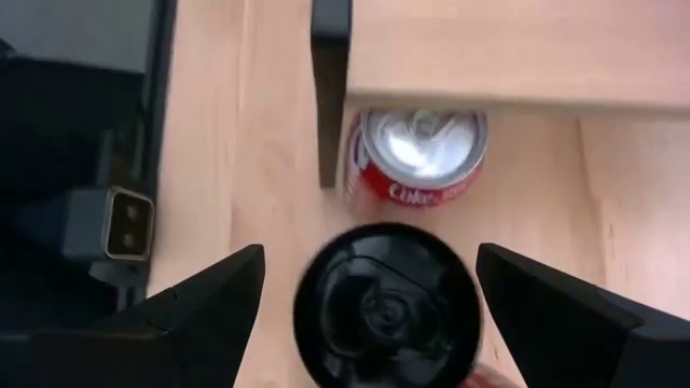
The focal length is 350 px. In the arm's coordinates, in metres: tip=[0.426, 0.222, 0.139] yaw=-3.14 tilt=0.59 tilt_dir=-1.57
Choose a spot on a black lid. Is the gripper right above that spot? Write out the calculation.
Black lid: at (386, 312)
Going straight down, the gripper lands at: (375, 254)
Offset right in the picture: about 0.002 m
Offset up in the picture: about -0.016 m
Picture right, in the arm's axes = (cos(yaw), sin(yaw)) = (cos(-3.14), sin(-3.14)) = (-1.000, -0.002)
Picture up, in the arm's axes = (-sin(yaw), cos(yaw)) = (0.002, -1.000)
Move = offset right * picture right + offset up * picture up = 0.002 * (-1.000, -0.002) + (-0.016) * (0.002, -1.000) = (-0.002, 0.016) m
New position = tip + move = (0.426, 0.222) + (-0.002, 0.016) = (0.424, 0.238) m
Length of the move = sqrt((-0.002)^2 + 0.016^2) = 0.016 m
Lined up (within 0.02 m)? 0.016 < 0.02, so yes
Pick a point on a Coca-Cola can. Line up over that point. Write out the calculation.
Coca-Cola can: at (417, 149)
Going straight down, the gripper lands at: (375, 254)
Offset right in the picture: about 0.020 m
Offset up in the picture: about 0.046 m
Picture right, in the arm's axes = (cos(yaw), sin(yaw)) = (cos(-3.14), sin(-3.14)) = (-1.000, -0.002)
Picture up, in the arm's axes = (-sin(yaw), cos(yaw)) = (0.002, -1.000)
Move = offset right * picture right + offset up * picture up = 0.020 * (-1.000, -0.002) + 0.046 * (0.002, -1.000) = (-0.020, -0.046) m
New position = tip + move = (0.426, 0.222) + (-0.020, -0.046) = (0.406, 0.176) m
Length of the move = sqrt((-0.020)^2 + (-0.046)^2) = 0.050 m
Lined up already (within 0.02 m)? 0.050 >= 0.02, so no
